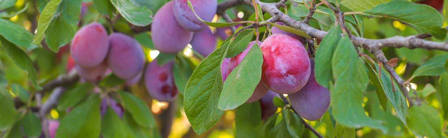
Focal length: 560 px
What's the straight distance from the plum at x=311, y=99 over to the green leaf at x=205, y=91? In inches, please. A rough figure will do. I'd say 3 inches.
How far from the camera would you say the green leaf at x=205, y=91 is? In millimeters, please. Close to 445 millimeters.
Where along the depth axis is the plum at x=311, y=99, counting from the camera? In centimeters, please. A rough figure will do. About 44 centimeters from the camera.
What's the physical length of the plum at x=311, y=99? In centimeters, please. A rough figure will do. Maybe 5 centimeters.
